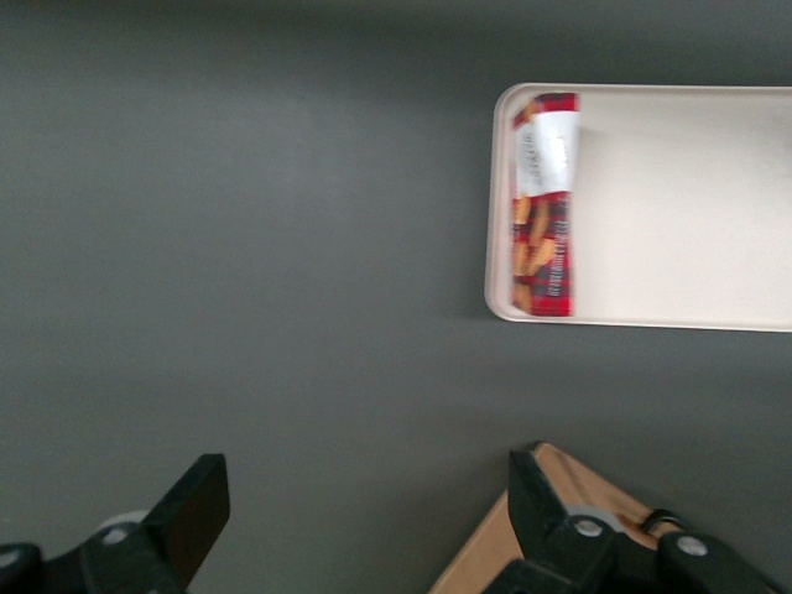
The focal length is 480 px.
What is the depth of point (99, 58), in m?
0.555
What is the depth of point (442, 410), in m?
0.588
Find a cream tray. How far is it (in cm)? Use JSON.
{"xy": [693, 209], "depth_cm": 54.0}
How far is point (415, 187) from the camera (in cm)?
55.5
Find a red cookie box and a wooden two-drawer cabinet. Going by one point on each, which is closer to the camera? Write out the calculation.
Red cookie box: pixel (548, 204), depth ≈ 46.5 cm
Wooden two-drawer cabinet: pixel (482, 563), depth ≈ 55.8 cm
Depths: 46.5 < 55.8
Answer: red cookie box
